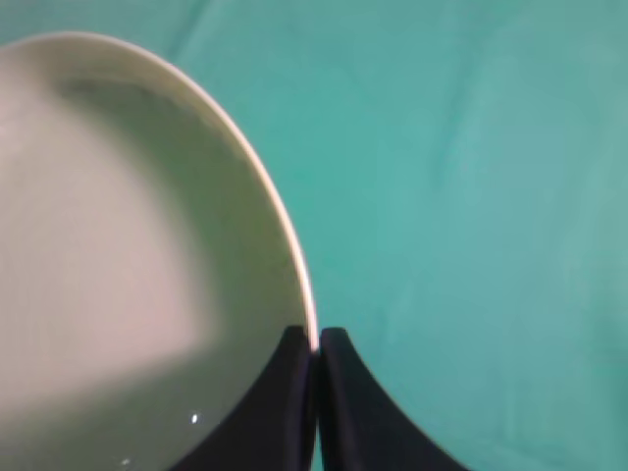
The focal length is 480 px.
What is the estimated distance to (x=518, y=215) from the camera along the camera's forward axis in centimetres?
28.8

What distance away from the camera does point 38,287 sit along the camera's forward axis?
0.141 metres

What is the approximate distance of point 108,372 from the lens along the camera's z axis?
13.8 centimetres

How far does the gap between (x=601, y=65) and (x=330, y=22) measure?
0.168 metres

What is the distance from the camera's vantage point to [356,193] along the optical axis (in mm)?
278

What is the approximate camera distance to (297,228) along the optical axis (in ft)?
0.896

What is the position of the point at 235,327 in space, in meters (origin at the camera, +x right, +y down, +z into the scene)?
(-0.023, 0.031, 0.138)

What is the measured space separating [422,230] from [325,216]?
5.8cm

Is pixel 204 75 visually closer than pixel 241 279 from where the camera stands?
No

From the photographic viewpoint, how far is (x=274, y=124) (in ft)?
0.901

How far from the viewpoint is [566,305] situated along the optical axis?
28.9 centimetres

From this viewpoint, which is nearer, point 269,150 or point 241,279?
point 241,279

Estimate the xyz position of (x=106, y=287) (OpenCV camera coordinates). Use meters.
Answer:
(-0.061, 0.020, 0.140)

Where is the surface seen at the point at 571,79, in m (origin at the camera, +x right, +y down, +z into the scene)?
(0.155, -0.084, 0.294)

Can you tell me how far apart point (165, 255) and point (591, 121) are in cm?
27.0

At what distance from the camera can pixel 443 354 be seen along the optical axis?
27.9 cm

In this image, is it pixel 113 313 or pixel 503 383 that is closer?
pixel 113 313

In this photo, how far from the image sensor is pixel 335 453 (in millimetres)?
80

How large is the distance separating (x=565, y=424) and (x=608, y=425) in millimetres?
28

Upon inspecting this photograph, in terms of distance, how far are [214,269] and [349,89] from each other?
17.4cm

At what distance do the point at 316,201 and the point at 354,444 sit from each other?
0.689 feet
